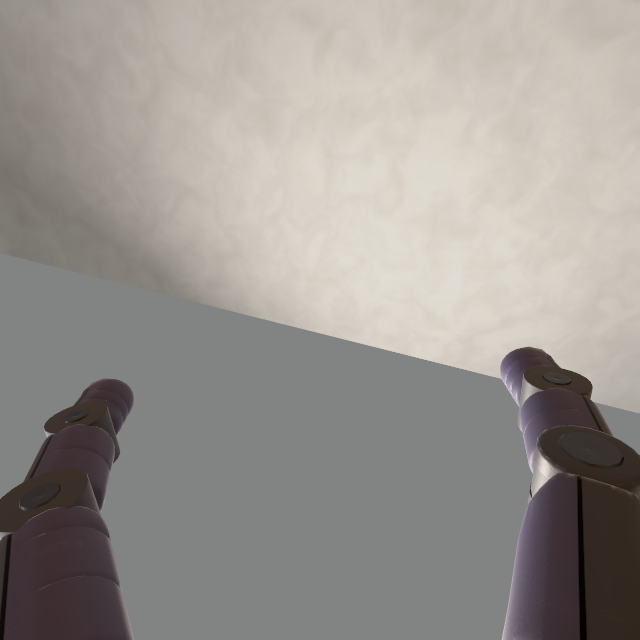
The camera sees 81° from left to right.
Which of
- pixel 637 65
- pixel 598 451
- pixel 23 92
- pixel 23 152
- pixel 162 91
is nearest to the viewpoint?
pixel 598 451

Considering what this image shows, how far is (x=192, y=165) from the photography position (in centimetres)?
382.7

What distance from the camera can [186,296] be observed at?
4567 mm

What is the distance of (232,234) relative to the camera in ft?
13.416

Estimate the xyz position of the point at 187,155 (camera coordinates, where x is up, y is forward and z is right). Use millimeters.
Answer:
(1678, 3790, -1352)

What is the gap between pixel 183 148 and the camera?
3.766 m

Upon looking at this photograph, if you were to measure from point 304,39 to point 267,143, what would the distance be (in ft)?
2.921

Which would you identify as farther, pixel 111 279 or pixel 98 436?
pixel 111 279

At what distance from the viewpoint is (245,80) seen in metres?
3.389

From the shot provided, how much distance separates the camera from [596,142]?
10.238 ft

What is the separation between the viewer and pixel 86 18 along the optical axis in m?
3.398

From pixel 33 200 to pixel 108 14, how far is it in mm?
2222

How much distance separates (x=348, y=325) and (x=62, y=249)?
364.4cm

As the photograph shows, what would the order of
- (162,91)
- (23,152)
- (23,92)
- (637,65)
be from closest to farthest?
(637,65) < (162,91) < (23,92) < (23,152)

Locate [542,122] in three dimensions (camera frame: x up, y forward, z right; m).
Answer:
(1.662, 3.126, 1.872)

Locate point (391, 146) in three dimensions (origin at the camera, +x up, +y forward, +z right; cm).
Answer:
(159.5, 341.5, 65.7)

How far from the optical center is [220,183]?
385.8cm

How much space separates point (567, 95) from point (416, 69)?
1.236m

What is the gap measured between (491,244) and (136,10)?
388.6 centimetres

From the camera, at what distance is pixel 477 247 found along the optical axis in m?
3.678

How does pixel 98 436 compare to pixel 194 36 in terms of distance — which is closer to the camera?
pixel 98 436

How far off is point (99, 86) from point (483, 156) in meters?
3.731

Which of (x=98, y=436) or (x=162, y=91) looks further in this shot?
(x=162, y=91)
